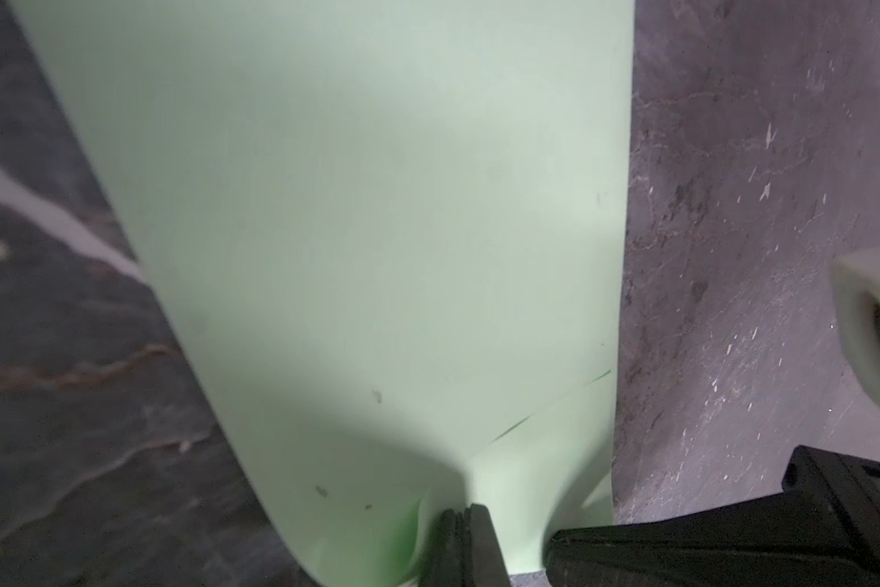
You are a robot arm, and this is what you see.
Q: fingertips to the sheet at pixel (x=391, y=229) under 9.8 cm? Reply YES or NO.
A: YES
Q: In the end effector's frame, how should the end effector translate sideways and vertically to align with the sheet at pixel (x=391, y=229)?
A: left: 1.2 cm; up: 7.0 cm
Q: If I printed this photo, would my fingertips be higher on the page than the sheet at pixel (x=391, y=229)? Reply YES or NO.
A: NO
